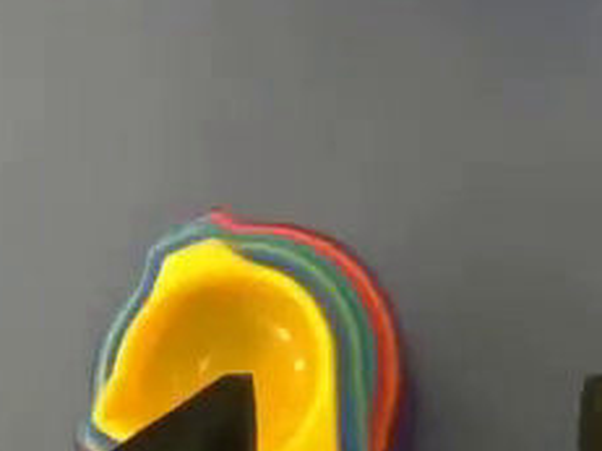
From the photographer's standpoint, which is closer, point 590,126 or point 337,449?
point 337,449

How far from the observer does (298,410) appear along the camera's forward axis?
19.3 centimetres

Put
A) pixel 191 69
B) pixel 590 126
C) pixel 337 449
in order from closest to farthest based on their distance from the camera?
pixel 337 449, pixel 590 126, pixel 191 69

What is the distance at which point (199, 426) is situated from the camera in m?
0.088

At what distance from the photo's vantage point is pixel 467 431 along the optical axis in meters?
0.244

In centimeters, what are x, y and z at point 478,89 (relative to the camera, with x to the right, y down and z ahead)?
(6.2, -4.7, 29.3)

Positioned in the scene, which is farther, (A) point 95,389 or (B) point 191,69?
(B) point 191,69

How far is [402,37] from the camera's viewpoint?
311 mm

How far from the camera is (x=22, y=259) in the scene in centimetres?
31.6

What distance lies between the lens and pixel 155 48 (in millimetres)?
343

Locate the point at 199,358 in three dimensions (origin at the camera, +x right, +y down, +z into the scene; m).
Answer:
(-0.024, 0.032, 0.205)

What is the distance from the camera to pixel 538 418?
0.240 m

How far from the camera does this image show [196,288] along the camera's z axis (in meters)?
0.203

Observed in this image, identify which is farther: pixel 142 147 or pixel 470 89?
pixel 142 147

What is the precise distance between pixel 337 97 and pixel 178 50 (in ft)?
0.237

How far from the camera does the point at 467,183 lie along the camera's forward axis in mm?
279

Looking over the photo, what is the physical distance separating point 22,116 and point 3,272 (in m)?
0.068

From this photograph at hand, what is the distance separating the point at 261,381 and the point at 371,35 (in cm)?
16.0

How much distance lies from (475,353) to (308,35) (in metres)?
0.140

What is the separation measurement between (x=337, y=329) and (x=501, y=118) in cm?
12.4

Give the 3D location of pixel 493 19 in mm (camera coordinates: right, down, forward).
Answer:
(70, -74, 304)

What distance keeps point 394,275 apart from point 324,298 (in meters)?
0.077

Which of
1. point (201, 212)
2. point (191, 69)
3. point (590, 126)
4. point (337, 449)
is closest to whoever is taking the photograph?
point (337, 449)
